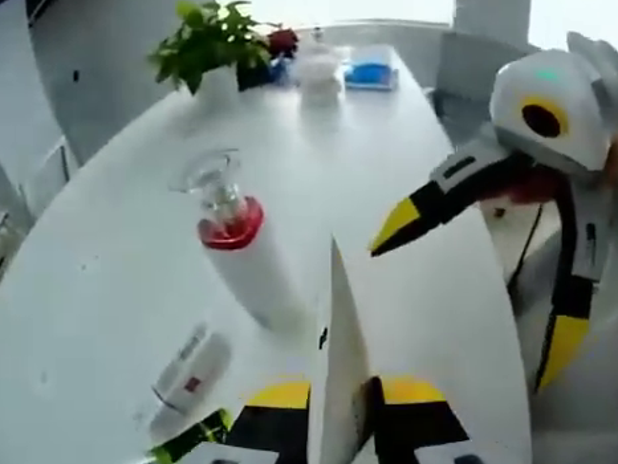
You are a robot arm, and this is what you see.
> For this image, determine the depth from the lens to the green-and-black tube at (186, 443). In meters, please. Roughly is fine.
0.18
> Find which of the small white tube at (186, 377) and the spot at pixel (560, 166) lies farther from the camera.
small white tube at (186, 377)
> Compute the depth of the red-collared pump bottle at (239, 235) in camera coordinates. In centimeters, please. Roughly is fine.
17
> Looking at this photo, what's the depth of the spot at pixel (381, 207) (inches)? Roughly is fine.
14
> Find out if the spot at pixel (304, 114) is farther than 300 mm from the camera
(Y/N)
Y
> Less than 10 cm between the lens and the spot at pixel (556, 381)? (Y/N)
N
